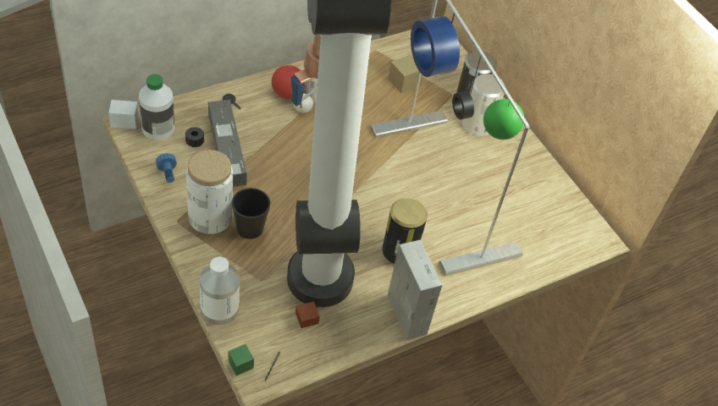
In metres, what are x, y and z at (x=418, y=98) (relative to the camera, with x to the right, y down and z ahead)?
(0.126, -0.220, 2.060)

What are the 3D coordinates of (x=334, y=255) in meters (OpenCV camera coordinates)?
(-0.040, 0.088, 1.635)

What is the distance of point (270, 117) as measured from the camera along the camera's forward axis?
1980 mm

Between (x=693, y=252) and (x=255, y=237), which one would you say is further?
(x=693, y=252)

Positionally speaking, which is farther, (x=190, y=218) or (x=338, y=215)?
(x=190, y=218)

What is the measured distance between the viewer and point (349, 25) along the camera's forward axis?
1298 mm

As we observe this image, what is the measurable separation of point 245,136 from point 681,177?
2.708 feet

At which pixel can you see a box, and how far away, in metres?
[414,289], 1.594 metres

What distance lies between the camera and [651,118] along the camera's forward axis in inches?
67.34

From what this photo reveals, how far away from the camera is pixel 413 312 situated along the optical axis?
1.62m

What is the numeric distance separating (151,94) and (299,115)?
0.31 meters

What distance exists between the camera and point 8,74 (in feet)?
9.55

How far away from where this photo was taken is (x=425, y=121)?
78.86 inches

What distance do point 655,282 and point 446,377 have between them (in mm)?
684

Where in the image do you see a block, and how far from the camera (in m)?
(124,114), 1.890 m

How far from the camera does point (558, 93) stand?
1.93m

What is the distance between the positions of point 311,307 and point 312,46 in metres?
0.45

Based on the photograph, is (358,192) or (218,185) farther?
(358,192)

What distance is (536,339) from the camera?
91.39 inches
